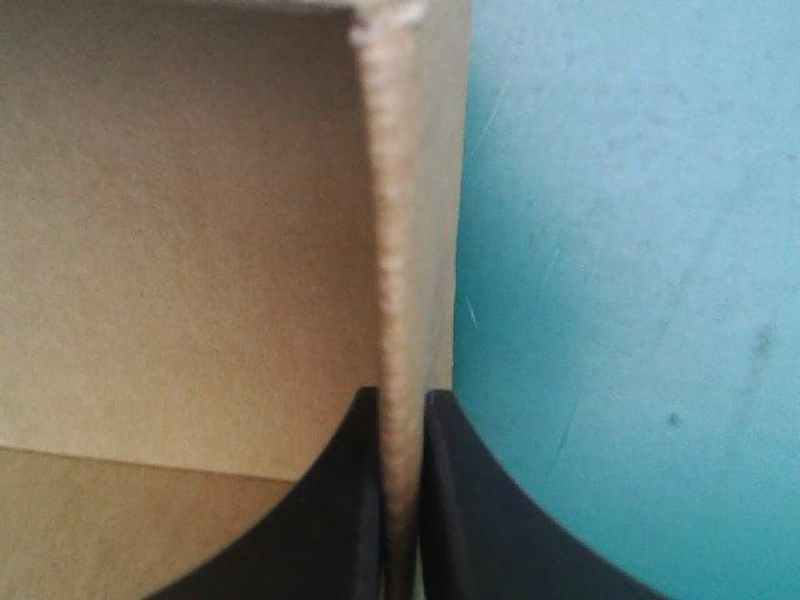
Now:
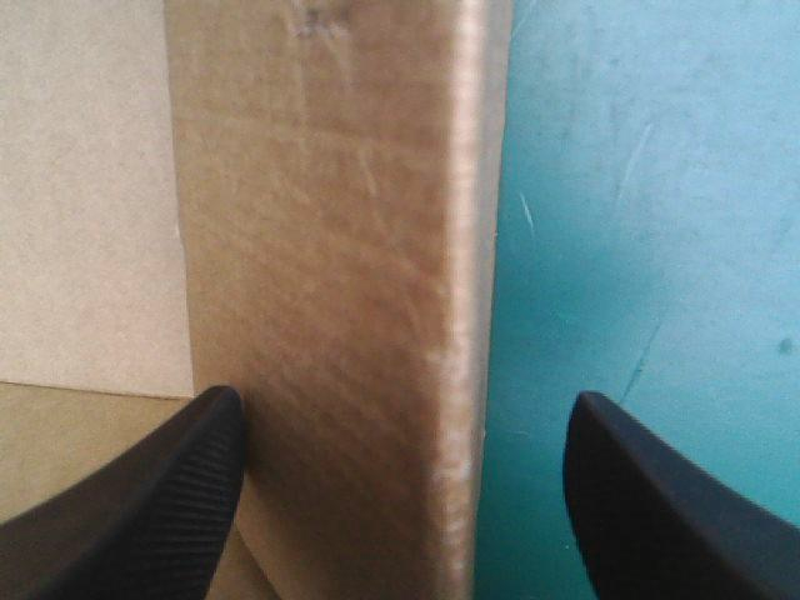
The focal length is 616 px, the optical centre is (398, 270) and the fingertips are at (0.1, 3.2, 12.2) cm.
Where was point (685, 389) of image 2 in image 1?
[601, 455]
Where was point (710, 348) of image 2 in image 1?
[617, 421]
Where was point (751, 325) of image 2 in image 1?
[647, 402]
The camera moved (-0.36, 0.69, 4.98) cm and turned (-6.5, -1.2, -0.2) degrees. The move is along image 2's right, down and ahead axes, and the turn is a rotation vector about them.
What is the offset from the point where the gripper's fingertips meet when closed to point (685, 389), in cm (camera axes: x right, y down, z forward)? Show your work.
Match in image 1: (601, 455)
Lens distortion: small
Corrected for the turn = (601, 455) rotated by (6.5, 1.2, 0.2) degrees = (609, 383)
Disparity in x = 609 - 685 = -76 px
Pixels from centre = 609 - 398 = 211 px
Depth = (focal length * move right - pixels from centre * move ahead) / disparity = (616 * (-0.36) - 211 * 4.98) / (-76) = (-221.76 - 1050.78) / (-76) = -1272.54 / (-76) = 16.7 cm
Right of the camera = (x - centre x) * depth / focal length = (685 - 398) * 16.7 / 616 = 7.8 cm
Down from the camera = (y - centre y) * depth / focal length = (389 - 270) * 16.7 / 616 = 3.2 cm
Offset = (right, down, depth) - fingertips = (7.8, 3.2, 16.7) - (0.1, 3.2, 12.2) = (7.7, 0.0, 4.5) cm
Would closing now pinch that exact spot? no
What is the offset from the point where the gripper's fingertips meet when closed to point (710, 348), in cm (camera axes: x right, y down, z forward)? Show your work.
Match in image 1: (617, 421)
Lens distortion: small
Corrected for the turn = (617, 421) rotated by (6.5, 1.2, 0.2) degrees = (626, 350)
Disparity in x = 626 - 710 = -84 px
Pixels from centre = 626 - 398 = 228 px
Depth = (focal length * move right - pixels from centre * move ahead) / disparity = (616 * (-0.36) - 228 * 4.98) / (-84) = (-221.76 - 1135.44) / (-84) = -1357.2 / (-84) = 16.2 cm
Right of the camera = (x - centre x) * depth / focal length = (710 - 398) * 16.2 / 616 = 8.2 cm
Down from the camera = (y - centre y) * depth / focal length = (348 - 270) * 16.2 / 616 = 2.1 cm
Offset = (right, down, depth) - fingertips = (8.2, 2.1, 16.2) - (0.1, 3.2, 12.2) = (8.1, -1.1, 4.0) cm
Would closing now pinch that exact spot? no
